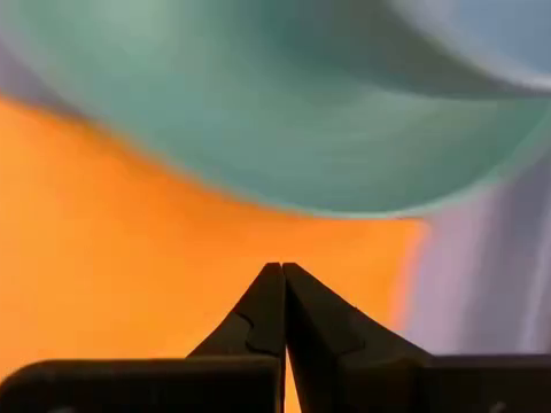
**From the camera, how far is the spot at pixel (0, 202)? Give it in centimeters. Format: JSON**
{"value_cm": 10.6}

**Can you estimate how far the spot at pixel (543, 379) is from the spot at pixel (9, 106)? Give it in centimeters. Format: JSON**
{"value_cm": 13.4}

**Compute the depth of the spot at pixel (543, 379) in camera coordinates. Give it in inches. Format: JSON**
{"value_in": 1.5}

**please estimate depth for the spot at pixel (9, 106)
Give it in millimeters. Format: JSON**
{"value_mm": 105}

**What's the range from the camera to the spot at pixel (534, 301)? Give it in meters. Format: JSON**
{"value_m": 0.188}

